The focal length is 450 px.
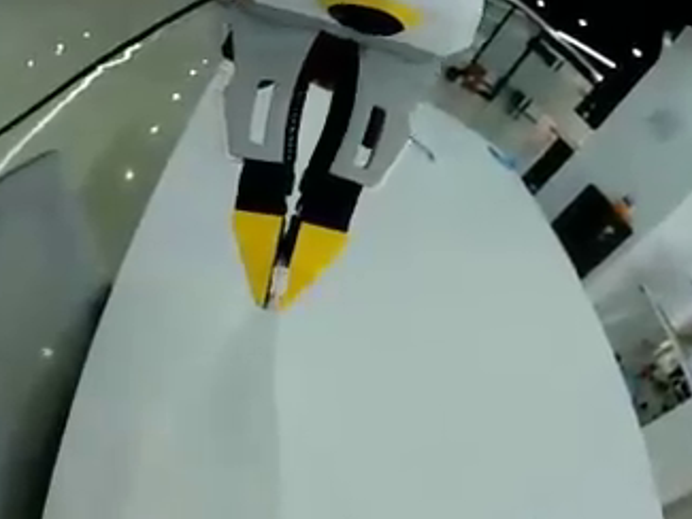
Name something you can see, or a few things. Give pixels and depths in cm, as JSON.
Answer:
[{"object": "white table", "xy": [441, 460], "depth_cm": 48.9}]

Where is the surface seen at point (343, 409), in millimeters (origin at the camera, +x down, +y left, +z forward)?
(160, 0, 463)

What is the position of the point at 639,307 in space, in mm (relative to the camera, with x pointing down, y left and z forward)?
(182, -1990, 2565)

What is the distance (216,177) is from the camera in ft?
2.095

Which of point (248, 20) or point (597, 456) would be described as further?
point (597, 456)

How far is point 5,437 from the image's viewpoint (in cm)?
24.8

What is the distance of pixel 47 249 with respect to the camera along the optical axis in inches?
12.91

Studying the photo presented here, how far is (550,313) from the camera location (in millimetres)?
978

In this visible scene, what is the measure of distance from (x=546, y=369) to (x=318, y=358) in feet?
1.704

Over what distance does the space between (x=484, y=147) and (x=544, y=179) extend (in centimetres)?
191.8

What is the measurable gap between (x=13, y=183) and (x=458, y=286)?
69.4cm

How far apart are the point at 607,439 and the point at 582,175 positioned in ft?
8.906

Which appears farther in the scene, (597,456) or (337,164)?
(597,456)

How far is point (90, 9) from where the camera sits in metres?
3.071

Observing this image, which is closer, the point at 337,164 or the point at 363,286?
the point at 337,164

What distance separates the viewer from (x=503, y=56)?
5762 millimetres

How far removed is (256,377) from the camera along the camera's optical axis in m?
0.432

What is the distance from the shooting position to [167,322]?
1.380 feet
